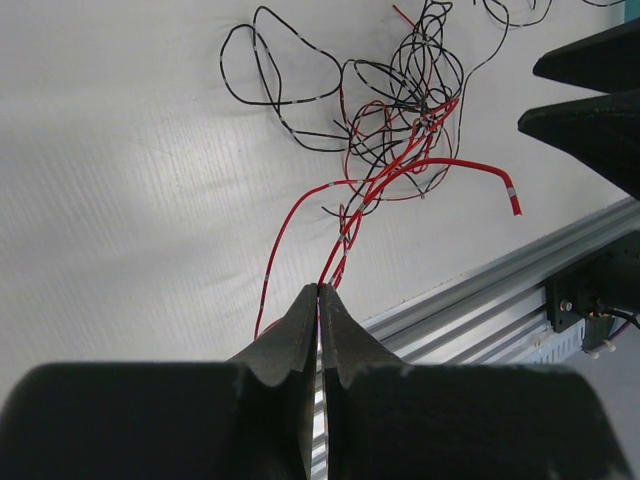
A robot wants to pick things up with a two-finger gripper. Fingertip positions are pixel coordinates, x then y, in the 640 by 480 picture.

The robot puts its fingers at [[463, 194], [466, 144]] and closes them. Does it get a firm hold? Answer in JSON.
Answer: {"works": true}

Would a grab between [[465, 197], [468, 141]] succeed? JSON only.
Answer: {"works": true}

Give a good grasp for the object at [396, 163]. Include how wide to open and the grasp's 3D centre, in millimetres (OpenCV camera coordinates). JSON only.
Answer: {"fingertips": [[460, 187], [463, 147]], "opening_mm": 31, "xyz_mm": [120, -64, 305]}

